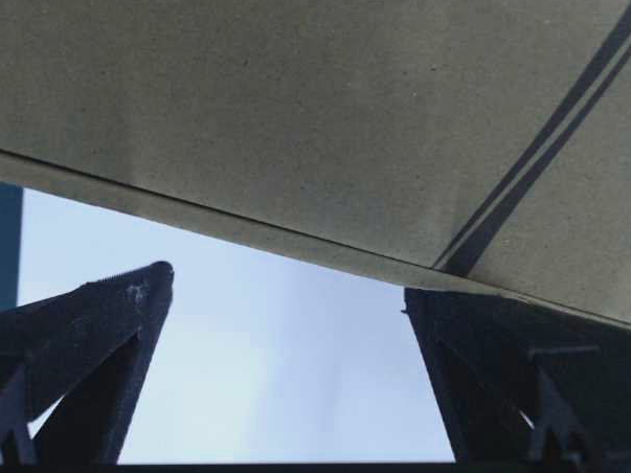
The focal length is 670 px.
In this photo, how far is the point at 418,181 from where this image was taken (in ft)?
0.420

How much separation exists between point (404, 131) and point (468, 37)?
0.80 inches

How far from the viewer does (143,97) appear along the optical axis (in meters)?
0.125

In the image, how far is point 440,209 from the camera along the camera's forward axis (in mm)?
129

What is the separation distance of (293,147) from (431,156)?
0.026 m

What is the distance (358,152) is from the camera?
12.7 cm

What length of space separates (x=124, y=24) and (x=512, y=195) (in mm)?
80

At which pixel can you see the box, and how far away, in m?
[296, 106], 0.125 m

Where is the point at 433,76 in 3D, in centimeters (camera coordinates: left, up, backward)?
(-2.2, 3.0, -12.3)

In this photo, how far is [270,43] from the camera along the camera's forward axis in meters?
0.122

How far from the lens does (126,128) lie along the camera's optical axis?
126 mm

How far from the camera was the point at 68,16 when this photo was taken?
0.122m

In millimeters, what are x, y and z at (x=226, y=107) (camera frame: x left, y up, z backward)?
(17, 24, -125)

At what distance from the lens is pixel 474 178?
12.8cm

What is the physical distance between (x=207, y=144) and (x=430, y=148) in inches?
1.67
